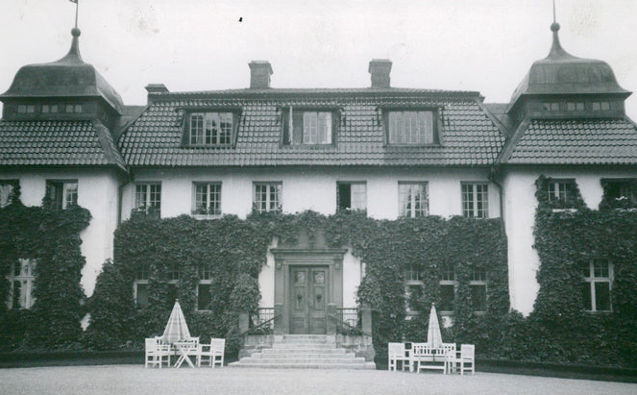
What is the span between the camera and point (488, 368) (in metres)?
18.4

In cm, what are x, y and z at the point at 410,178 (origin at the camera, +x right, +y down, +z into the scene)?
(318, -66, 2190)

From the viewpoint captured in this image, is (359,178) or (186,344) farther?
(359,178)

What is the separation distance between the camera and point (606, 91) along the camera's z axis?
69.1 ft

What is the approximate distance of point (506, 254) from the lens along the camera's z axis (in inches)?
816

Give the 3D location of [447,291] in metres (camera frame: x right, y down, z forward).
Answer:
(4.30, 3.15, 21.25)

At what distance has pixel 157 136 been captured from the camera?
22484mm

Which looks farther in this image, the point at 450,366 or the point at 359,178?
the point at 359,178

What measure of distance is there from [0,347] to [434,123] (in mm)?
16130

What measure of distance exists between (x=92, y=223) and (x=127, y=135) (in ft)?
12.0

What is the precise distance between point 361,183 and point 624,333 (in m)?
9.38

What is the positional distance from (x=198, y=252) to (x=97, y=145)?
4.91 metres

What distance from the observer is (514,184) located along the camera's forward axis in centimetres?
2052

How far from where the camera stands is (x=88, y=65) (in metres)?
22.0

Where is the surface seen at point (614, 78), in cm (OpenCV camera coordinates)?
(995, -401, 2145)

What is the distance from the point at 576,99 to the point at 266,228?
1127 centimetres

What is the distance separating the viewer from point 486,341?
66.8 ft

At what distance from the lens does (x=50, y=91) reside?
2158 centimetres

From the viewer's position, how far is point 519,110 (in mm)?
22422

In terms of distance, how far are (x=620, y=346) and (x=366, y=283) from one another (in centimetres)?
782

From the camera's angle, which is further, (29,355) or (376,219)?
(376,219)
